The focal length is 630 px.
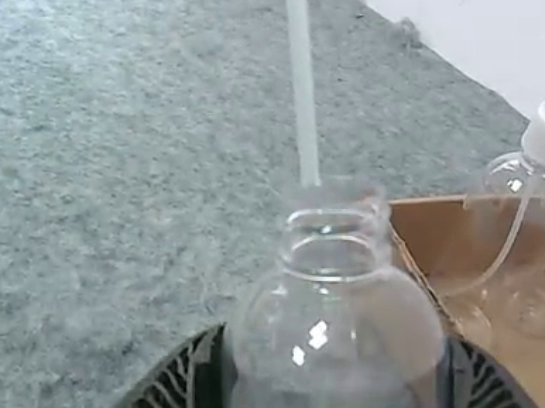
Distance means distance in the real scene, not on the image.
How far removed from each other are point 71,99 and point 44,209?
0.350 feet

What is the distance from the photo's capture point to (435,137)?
19.11 inches

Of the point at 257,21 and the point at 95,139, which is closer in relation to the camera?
the point at 95,139

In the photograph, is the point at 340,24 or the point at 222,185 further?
the point at 340,24

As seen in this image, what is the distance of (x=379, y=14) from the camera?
65.3 centimetres

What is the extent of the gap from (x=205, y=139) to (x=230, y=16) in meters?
0.202

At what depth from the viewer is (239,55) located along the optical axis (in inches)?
20.39

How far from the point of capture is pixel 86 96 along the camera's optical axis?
16.32 inches

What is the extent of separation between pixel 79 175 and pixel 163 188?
0.042 meters

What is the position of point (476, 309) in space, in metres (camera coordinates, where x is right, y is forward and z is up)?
(0.113, 0.343, -0.059)

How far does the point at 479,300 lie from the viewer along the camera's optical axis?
34.9 cm

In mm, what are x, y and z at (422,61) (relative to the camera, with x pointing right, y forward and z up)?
(142, 593, 135)

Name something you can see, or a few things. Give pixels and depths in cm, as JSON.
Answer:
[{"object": "open bottle", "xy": [331, 363], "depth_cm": 11.4}]

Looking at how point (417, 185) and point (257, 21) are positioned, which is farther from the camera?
point (257, 21)

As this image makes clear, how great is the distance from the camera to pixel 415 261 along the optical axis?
0.332m

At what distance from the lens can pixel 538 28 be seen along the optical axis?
51.4cm

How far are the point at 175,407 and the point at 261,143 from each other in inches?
12.89

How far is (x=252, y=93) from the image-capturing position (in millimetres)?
475
